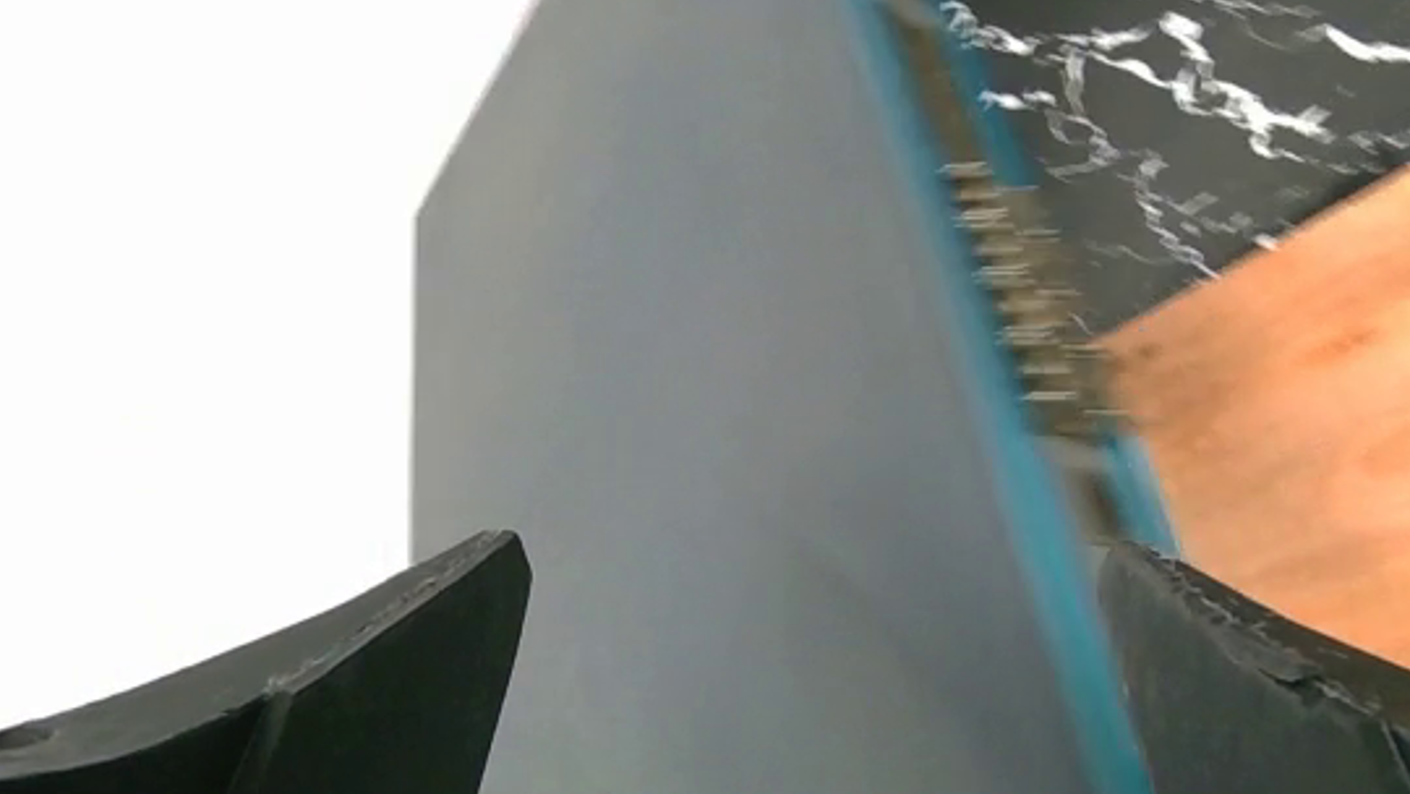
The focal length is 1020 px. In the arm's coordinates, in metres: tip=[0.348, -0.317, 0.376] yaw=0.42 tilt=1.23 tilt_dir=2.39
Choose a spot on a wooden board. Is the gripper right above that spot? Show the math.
Wooden board: at (1385, 455)
Spot straight below the gripper: (973, 566)
Offset right in the image ~ -0.036 m (measured parallel to the ground, though from here the point appears right of the landing spot)
Offset up in the image ~ 0.060 m
Image right, in the arm's axes = (cos(yaw), sin(yaw)) = (cos(0.42), sin(0.42)) = (0.913, 0.408)
Image up, in the arm's axes = (-sin(yaw), cos(yaw)) = (-0.408, 0.913)
Move = offset right * image right + offset up * image up = -0.036 * (0.913, 0.408) + 0.060 * (-0.408, 0.913) = (-0.057, 0.040) m
New position = tip + move = (0.348, -0.317) + (-0.057, 0.040) = (0.291, -0.277) m
Length of the move = sqrt((-0.057)**2 + 0.040**2) = 0.070 m
Lined up (within 0.02 m)? 0.070 >= 0.02, so no
